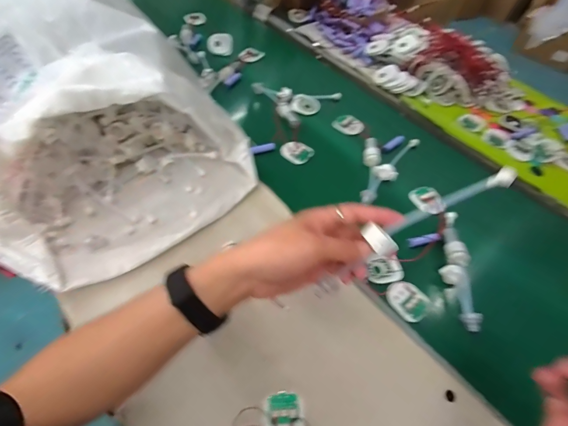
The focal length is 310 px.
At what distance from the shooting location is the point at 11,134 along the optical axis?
1.162ft

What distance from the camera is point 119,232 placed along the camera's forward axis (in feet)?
1.636

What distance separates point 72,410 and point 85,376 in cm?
3.6

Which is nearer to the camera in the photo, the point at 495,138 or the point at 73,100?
the point at 73,100

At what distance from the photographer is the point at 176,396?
356mm

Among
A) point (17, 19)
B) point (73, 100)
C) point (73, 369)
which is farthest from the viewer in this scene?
point (17, 19)

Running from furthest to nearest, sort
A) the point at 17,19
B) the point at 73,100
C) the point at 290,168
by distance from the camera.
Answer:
1. the point at 290,168
2. the point at 17,19
3. the point at 73,100

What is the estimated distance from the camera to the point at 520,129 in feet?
2.318

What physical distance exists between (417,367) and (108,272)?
1.445 feet

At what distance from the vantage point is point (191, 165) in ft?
1.855

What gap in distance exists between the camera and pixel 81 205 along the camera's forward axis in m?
0.519

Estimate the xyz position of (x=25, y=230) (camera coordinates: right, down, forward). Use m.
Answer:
(-0.344, 0.024, 0.416)

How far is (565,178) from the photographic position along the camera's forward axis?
0.627m

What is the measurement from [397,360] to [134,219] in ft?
1.468

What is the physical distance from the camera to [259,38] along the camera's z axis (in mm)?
1054

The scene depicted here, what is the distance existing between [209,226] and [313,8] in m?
0.800

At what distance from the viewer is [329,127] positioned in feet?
2.282

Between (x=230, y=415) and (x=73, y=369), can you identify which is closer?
(x=73, y=369)

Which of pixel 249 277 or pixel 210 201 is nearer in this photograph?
pixel 249 277

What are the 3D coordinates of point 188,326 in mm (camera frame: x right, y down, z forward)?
(-89, 106, 291)

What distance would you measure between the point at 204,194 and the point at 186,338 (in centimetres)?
29.8

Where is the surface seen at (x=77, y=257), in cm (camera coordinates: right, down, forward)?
(-30.2, 6.6, 45.7)

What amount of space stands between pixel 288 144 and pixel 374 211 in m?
0.369
